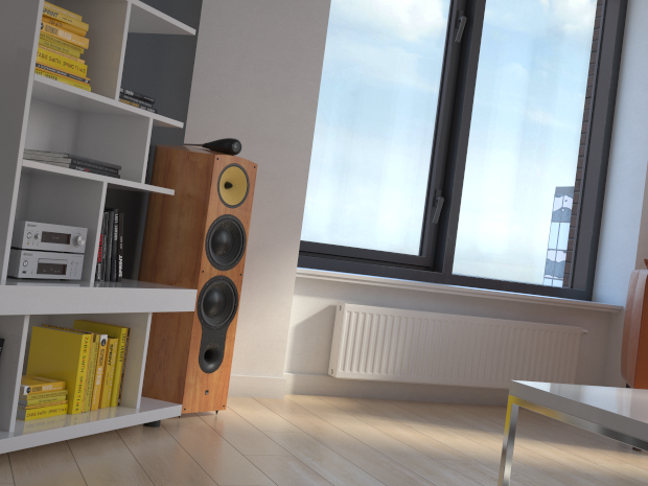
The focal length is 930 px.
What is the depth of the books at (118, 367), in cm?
322.7
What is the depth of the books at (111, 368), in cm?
319.9
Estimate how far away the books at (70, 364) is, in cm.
303.3
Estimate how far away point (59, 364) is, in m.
2.98
